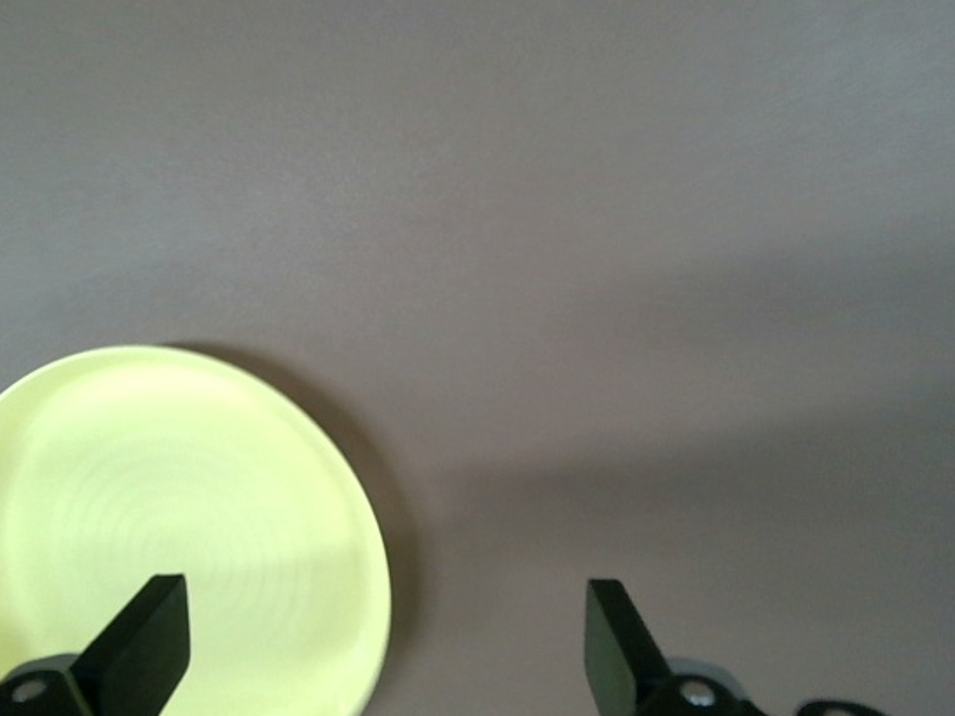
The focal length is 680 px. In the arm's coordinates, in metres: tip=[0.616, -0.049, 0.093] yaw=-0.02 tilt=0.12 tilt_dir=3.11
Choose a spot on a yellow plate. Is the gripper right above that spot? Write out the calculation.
Yellow plate: at (126, 465)
Going straight down, the gripper lands at: (439, 478)
Error right in the picture ≈ -0.123 m
Error up in the picture ≈ 0.004 m
Picture right, in the arm's axes = (cos(yaw), sin(yaw)) = (cos(-0.02), sin(-0.02)) = (1.000, -0.020)
Picture up, in the arm's axes = (-sin(yaw), cos(yaw)) = (0.020, 1.000)
Move = error right × picture right + error up × picture up = -0.123 × (1.000, -0.020) + 0.004 × (0.020, 1.000) = (-0.123, 0.006) m
Target = tip + move = (0.616, -0.049) + (-0.123, 0.006) = (0.493, -0.043) m
Length of the move = √((-0.123)² + 0.006²) = 0.123 m
Lined up (within 0.02 m)? 0.123 ≥ 0.02, so no
